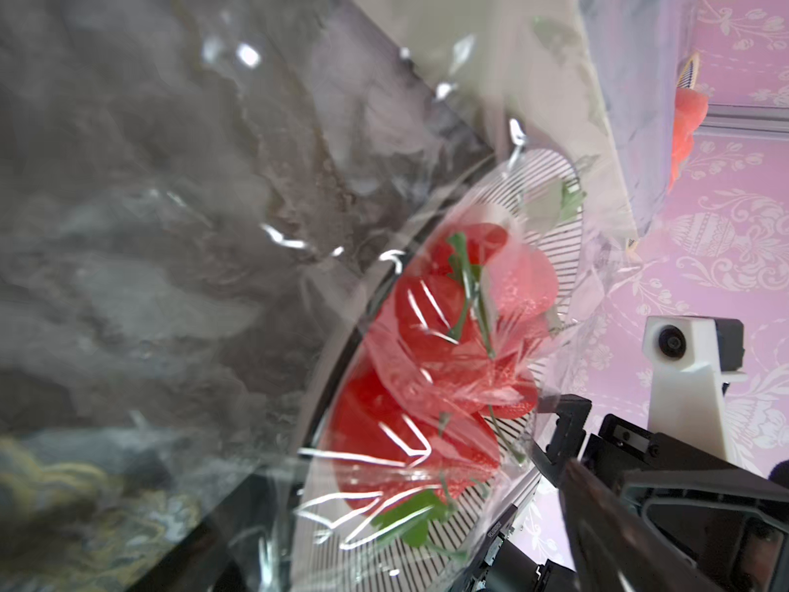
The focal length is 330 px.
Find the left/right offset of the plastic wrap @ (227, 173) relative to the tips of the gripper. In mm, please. 46 millimetres to the left
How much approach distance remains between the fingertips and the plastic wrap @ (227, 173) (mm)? 20 millimetres
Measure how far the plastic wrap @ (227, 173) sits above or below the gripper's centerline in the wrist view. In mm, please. 76 millimetres up
